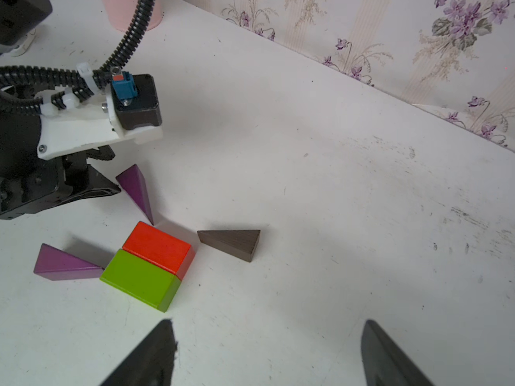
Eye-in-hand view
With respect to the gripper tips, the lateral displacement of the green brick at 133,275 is 12cm left.
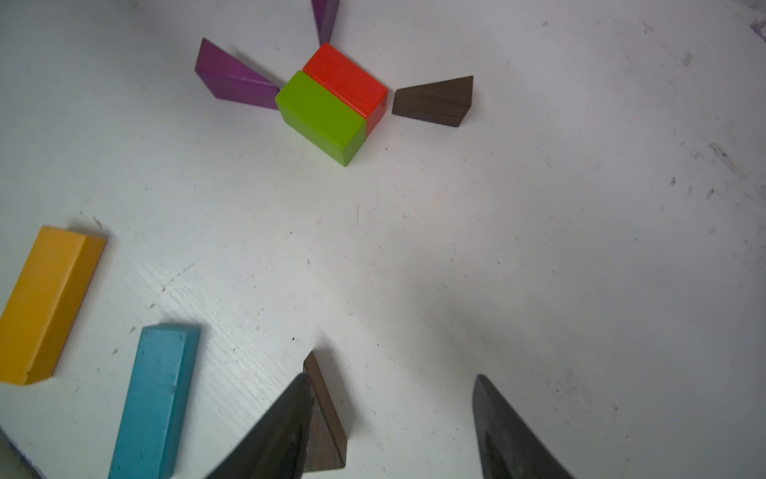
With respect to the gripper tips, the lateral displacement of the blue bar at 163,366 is 14cm left.
